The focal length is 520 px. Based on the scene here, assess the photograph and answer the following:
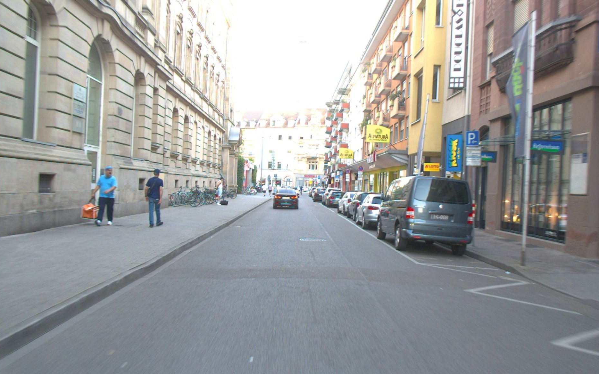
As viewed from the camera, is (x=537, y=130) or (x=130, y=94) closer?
(x=537, y=130)

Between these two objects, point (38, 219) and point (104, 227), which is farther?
point (104, 227)

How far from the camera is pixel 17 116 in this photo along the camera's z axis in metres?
12.3

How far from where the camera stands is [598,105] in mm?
12994

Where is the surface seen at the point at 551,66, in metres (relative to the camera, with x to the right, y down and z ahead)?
(7.30, -3.32, 14.95)

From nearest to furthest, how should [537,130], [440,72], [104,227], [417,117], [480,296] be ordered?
[480,296] < [537,130] < [104,227] < [440,72] < [417,117]

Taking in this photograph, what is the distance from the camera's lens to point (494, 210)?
1915 centimetres

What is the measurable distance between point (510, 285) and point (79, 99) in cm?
1298

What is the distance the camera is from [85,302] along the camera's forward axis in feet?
21.0

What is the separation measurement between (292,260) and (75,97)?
8828mm

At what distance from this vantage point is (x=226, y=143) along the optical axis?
54526mm

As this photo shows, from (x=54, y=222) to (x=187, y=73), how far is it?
2436 cm

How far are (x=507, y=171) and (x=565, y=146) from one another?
3.44m

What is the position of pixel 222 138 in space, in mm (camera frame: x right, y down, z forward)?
(-8067, -4845, 54191)

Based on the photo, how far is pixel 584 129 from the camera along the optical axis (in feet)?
44.1

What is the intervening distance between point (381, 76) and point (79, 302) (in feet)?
146

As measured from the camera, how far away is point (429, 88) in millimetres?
27315

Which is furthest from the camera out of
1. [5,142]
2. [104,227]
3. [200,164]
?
[200,164]

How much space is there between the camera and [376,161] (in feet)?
139

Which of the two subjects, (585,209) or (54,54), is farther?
(54,54)

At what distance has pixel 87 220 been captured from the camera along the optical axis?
52.6ft

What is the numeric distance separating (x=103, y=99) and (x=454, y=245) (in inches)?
520

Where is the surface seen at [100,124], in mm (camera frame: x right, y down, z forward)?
(-7232, -2162, 18820)
